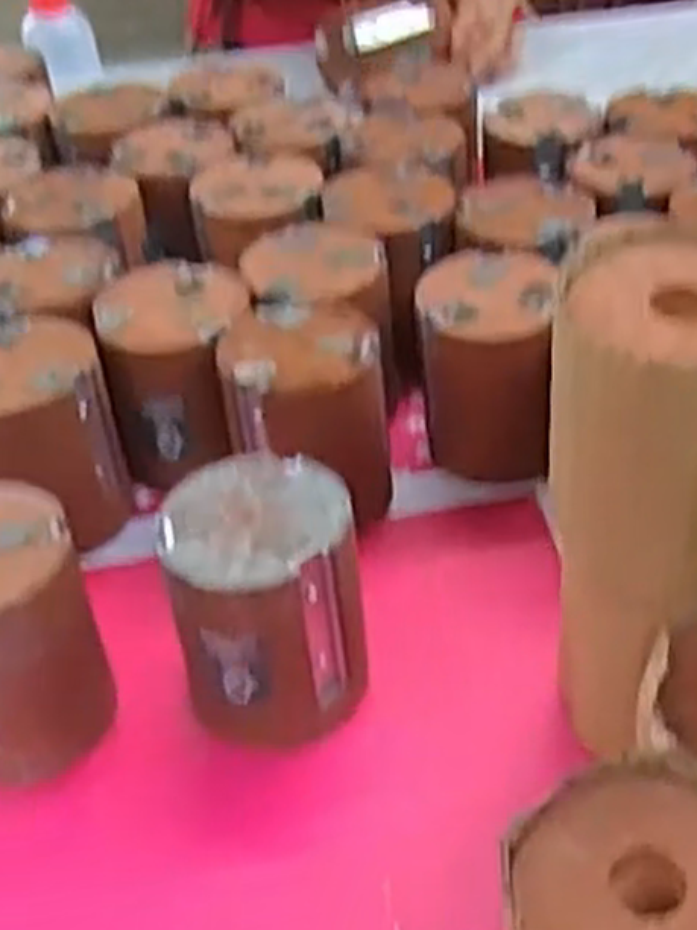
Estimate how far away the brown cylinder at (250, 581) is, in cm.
52.1
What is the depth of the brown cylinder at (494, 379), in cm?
64.5
